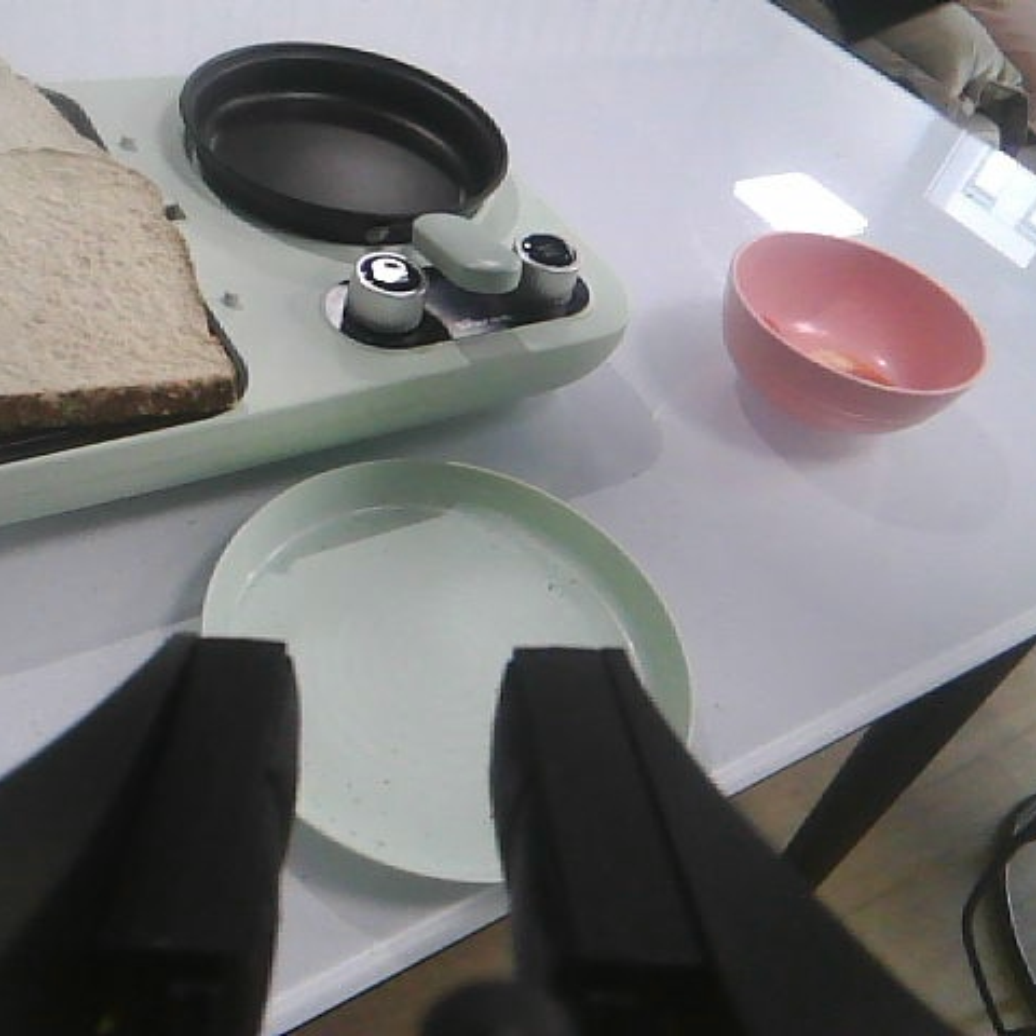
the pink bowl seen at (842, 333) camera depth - 23.6 in.
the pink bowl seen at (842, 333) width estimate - 5.3 in.
